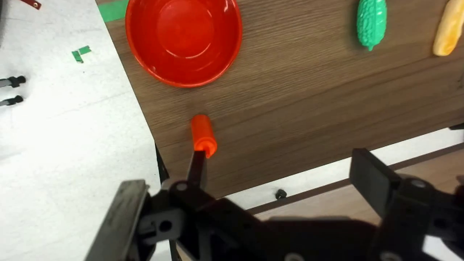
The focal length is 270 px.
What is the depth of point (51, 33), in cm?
97.8
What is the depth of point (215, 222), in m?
0.09
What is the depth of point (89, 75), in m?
1.06
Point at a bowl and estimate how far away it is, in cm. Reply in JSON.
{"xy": [184, 32], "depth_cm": 41.2}
